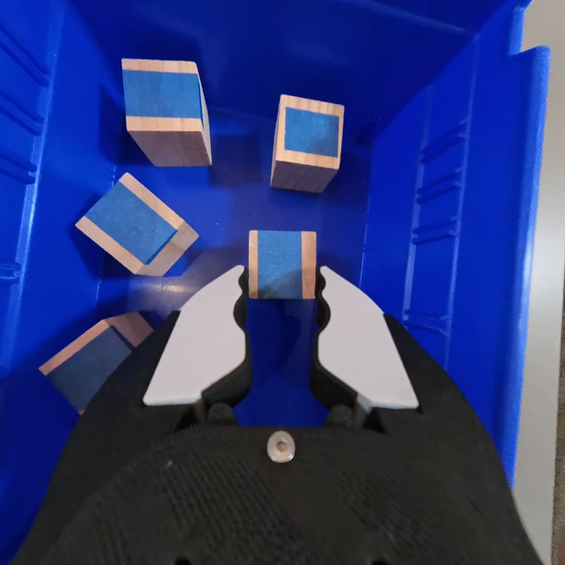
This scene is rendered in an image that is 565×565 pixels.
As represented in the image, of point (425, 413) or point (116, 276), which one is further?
point (116, 276)

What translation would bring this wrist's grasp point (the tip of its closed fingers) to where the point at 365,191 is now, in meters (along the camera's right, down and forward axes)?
(0.065, -0.064, 0.039)

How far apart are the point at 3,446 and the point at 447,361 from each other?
0.209 m

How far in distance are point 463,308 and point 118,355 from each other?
0.168 meters

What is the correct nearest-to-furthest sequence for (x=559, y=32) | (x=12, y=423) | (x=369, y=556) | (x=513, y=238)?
(x=369, y=556) → (x=513, y=238) → (x=12, y=423) → (x=559, y=32)

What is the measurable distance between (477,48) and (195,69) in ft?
0.461

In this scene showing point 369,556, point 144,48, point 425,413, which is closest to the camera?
point 369,556

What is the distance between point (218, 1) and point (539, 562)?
20.6 cm

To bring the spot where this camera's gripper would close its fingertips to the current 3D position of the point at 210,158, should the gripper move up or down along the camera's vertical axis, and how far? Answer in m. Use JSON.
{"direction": "up", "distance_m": 0.078}

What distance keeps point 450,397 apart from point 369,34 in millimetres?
162

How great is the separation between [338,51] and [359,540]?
0.614 feet

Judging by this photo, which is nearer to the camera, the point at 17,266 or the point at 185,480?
the point at 185,480

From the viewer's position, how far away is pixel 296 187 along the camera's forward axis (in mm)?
170

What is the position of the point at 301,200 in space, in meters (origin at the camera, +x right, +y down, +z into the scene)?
(0.014, -0.062, 0.178)

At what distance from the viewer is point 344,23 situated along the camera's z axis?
4.48 inches

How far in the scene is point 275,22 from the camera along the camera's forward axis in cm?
11.7

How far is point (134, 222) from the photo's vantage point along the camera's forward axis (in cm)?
12.6

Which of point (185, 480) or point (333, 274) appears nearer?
point (185, 480)

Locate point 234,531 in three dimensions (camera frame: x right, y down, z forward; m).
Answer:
(-0.008, 0.042, 0.040)

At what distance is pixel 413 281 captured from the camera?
13.3cm

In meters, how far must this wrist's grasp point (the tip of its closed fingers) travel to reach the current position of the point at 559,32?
0.335

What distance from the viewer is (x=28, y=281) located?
11.3 centimetres

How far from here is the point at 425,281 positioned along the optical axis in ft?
0.407

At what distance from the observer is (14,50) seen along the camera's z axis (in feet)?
0.317

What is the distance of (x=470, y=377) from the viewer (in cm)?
9.8

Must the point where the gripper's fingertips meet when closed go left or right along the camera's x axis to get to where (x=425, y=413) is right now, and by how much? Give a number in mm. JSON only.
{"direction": "right", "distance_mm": 37}

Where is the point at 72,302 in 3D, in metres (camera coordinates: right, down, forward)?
(-0.123, 0.012, 0.139)
